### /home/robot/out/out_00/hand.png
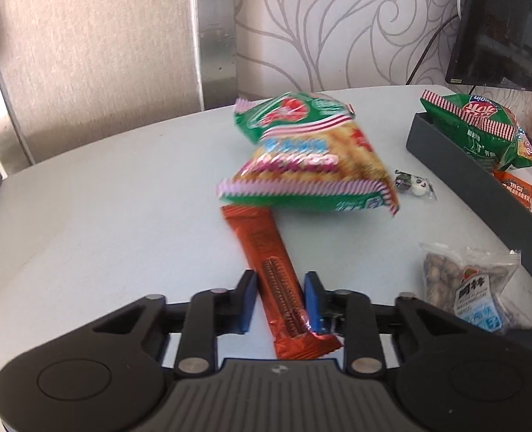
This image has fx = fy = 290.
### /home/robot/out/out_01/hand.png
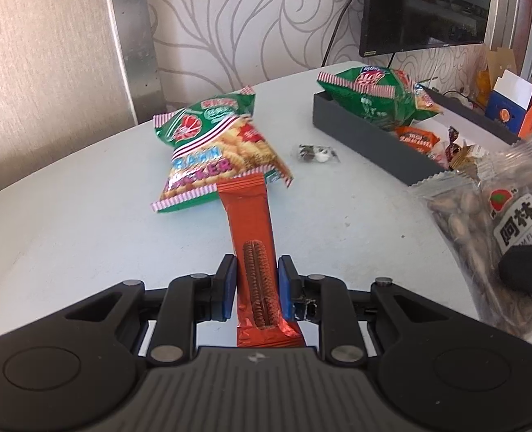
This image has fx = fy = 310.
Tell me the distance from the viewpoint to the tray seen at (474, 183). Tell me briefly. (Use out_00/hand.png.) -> Approximately 20.6 centimetres.
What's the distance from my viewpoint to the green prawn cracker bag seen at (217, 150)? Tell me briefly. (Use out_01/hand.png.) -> 23.2 centimetres, roughly.
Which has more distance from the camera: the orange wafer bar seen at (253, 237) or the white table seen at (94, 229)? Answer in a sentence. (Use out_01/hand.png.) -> I'd go with the white table.
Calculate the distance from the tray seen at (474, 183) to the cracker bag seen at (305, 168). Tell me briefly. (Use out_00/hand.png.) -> About 16.6 centimetres.
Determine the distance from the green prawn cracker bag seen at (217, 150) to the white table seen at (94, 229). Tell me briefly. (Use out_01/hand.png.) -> Estimated: 13.8 centimetres.
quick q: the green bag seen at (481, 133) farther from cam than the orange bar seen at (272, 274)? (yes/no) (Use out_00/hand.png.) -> yes
